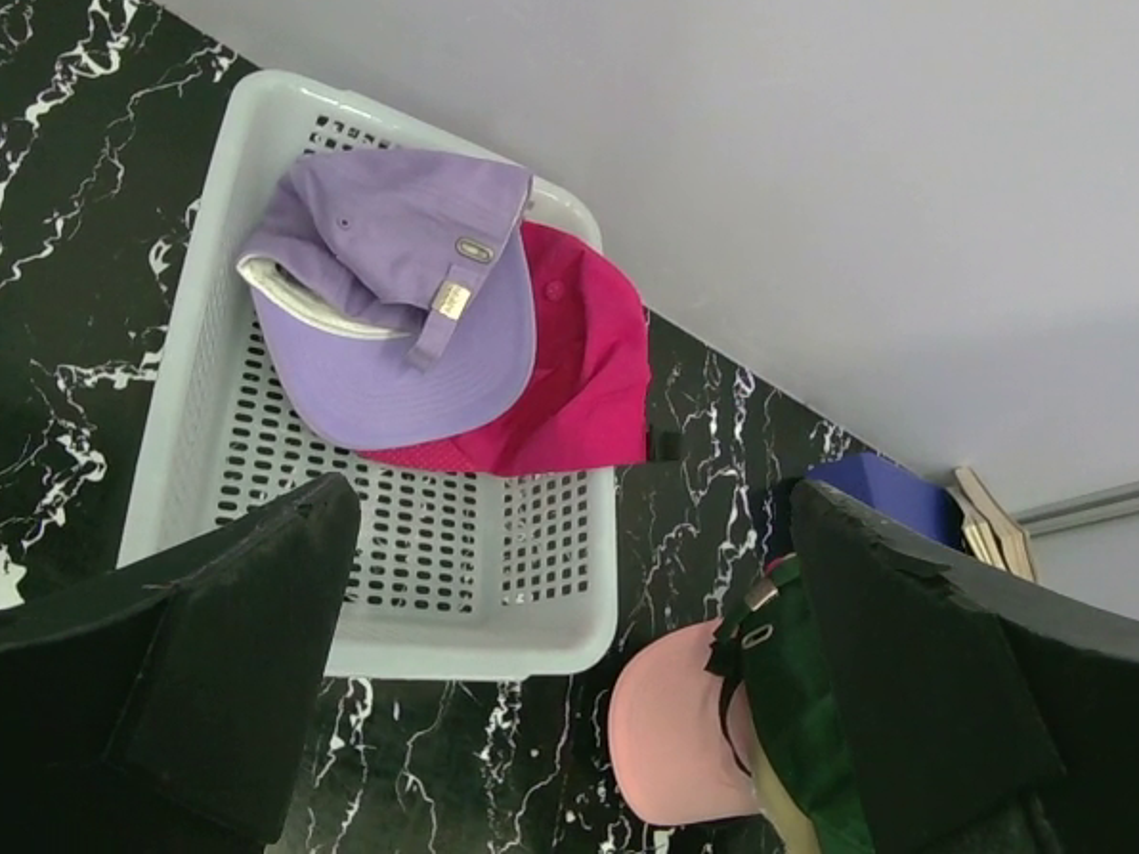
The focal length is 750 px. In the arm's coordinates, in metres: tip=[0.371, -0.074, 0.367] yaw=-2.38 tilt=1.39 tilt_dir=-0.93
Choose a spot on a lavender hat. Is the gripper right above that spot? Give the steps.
Lavender hat: pixel (383, 266)
Spot straight below the gripper: (217, 682)
Error right in the picture ≈ 0.025 m
Error up in the picture ≈ 0.235 m
Picture right, in the arm's axes = (cos(yaw), sin(yaw)) = (cos(-2.38), sin(-2.38)) = (-0.724, -0.690)
Picture up, in the arm's axes = (-sin(yaw), cos(yaw)) = (0.690, -0.724)
Move = error right * picture right + error up * picture up = 0.025 * (-0.724, -0.690) + 0.235 * (0.690, -0.724) = (0.144, -0.187) m
Goal = tip + move = (0.371, -0.074) + (0.144, -0.187) = (0.515, -0.261) m
Distance to move = sqrt(0.144^2 + (-0.187)^2) = 0.236 m
Lined up (within 0.02 m)? 0.236 >= 0.02, so no
